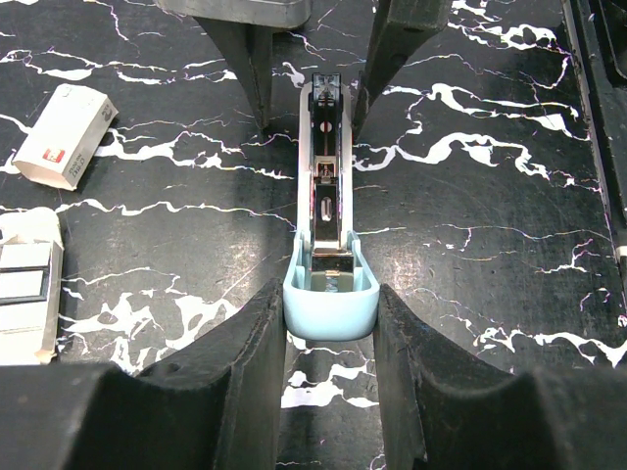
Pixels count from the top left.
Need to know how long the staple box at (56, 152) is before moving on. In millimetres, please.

58 mm.

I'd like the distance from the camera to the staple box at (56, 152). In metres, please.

0.216 m.

